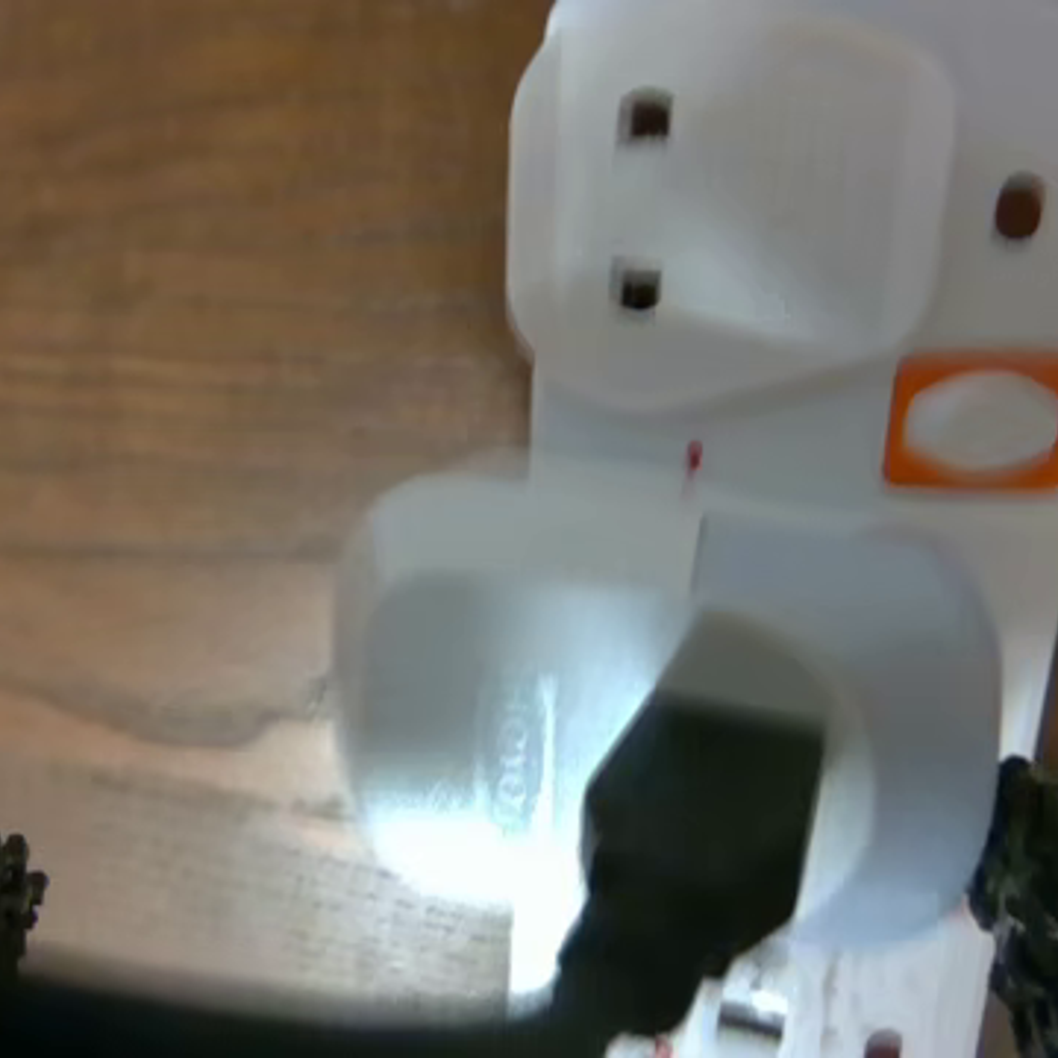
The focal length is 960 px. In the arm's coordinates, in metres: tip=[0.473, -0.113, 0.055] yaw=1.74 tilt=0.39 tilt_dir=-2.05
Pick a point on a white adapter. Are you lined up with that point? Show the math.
White adapter: pixel (486, 683)
Going straight down, the gripper lands at: (480, 835)
Offset right in the picture: about 0.001 m
Offset up in the picture: about 0.018 m
Picture right, in the arm's axes = (cos(yaw), sin(yaw)) = (cos(1.74), sin(1.74)) = (-0.168, 0.986)
Picture up, in the arm's axes = (-sin(yaw), cos(yaw)) = (-0.986, -0.168)
Move = offset right * picture right + offset up * picture up = 0.001 * (-0.168, 0.986) + 0.018 * (-0.986, -0.168) = (-0.018, -0.002) m
Target = tip + move = (0.473, -0.113) + (-0.018, -0.002) = (0.455, -0.115) m
Length of the move = sqrt((-0.018)^2 + (-0.002)^2) = 0.018 m
Lined up (within 0.02 m)? 0.018 < 0.02, so yes
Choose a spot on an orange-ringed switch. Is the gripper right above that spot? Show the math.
Orange-ringed switch: pixel (983, 418)
Going straight down, the gripper lands at: (480, 835)
Offset right in the picture: about 0.048 m
Offset up in the picture: about 0.044 m
Picture right, in the arm's axes = (cos(yaw), sin(yaw)) = (cos(1.74), sin(1.74)) = (-0.168, 0.986)
Picture up, in the arm's axes = (-sin(yaw), cos(yaw)) = (-0.986, -0.168)
Move = offset right * picture right + offset up * picture up = 0.048 * (-0.168, 0.986) + 0.044 * (-0.986, -0.168) = (-0.051, 0.040) m
Target = tip + move = (0.473, -0.113) + (-0.051, 0.040) = (0.422, -0.073) m
Length of the move = sqrt((-0.051)^2 + 0.040^2) = 0.065 m
Lined up (within 0.02 m)? 0.065 >= 0.02, so no
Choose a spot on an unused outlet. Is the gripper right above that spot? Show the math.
Unused outlet: pixel (745, 177)
Going straight down, the gripper lands at: (480, 835)
Offset right in the picture: about 0.022 m
Offset up in the picture: about 0.069 m
Picture right, in the arm's axes = (cos(yaw), sin(yaw)) = (cos(1.74), sin(1.74)) = (-0.168, 0.986)
Picture up, in the arm's axes = (-sin(yaw), cos(yaw)) = (-0.986, -0.168)
Move = offset right * picture right + offset up * picture up = 0.022 * (-0.168, 0.986) + 0.069 * (-0.986, -0.168) = (-0.072, 0.010) m
Target = tip + move = (0.473, -0.113) + (-0.072, 0.010) = (0.401, -0.103) m
Length of the move = sqrt((-0.072)^2 + 0.010^2) = 0.073 m
Lined up (within 0.02 m)? 0.073 >= 0.02, so no
